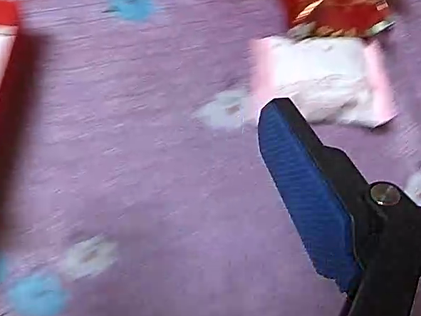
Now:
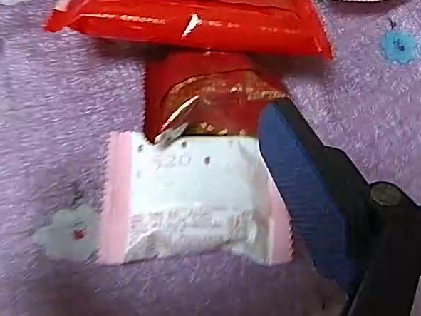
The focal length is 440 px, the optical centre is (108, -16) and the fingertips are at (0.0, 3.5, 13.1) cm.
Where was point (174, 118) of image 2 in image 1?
[304, 19]
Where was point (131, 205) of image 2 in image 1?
[273, 82]
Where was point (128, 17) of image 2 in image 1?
out of view
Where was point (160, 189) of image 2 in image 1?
[294, 68]
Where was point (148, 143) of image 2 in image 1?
[283, 39]
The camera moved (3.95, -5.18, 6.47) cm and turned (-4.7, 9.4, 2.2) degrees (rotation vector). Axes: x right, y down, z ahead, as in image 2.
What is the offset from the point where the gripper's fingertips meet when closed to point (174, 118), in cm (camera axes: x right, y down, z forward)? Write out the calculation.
In image 1: (304, 19)
Lens distortion: large, but it has little effect on this depth
With the camera's turn undone = (304, 19) rotated by (4.7, -9.4, -2.2) degrees = (223, -24)
Disparity in y = -24 − 118 = -142 px
Pixels from centre = -24 − (-16) = -8 px
Depth = (focal length × move down − pixels from centre × move ahead) ÷ disparity = (440 × (-5.18) − (-8) × 6.47) ÷ (-142) = (-2279.2 − (-51.76)) ÷ (-142) = -2227.44 ÷ (-142) = 15.7 cm
Right of the camera ≈ 2.5 cm
Down from the camera ≈ 5.0 cm
From the fingertips = (right, down, depth) − fingertips = (2.5, 5.0, 15.7) − (0.0, 3.5, 13.1) = (2.5, 1.5, 2.6) cm
Between the fingers? no
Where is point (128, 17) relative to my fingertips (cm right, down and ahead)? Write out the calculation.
In image 1: out of view, so can't triangulate
Depth ≈ 16.8 cm
Right of the camera = (x − centre x) × depth ÷ focal length = (128 − 108) × 16.8 ÷ 440 = 0.8 cm
Down from the camera = (y − centre y) × depth ÷ focal length = (17 − (-16)) × 16.8 ÷ 440 = 1.3 cm
From the fingertips = (right, down, depth) − fingertips = (0.8, 1.3, 16.8) − (0.0, 3.5, 13.1) = (0.8, -2.2, 3.7) cm
Between the fingers? no
